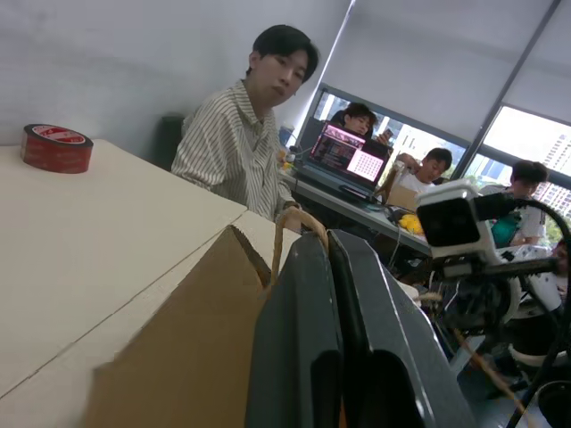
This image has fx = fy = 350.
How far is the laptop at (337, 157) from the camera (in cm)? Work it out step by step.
Actual size ~ 28.3 cm
Edge pixels: (313, 147), (379, 176)
Size in the image = sqrt((379 - 313)**2 + (176 - 147)**2) = 72 px
Depth = focal length * actual size / size in the image = 350 * 28.3 / 72 = 137.6 cm
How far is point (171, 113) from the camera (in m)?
0.99
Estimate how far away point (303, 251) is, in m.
0.08
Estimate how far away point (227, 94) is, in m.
0.93
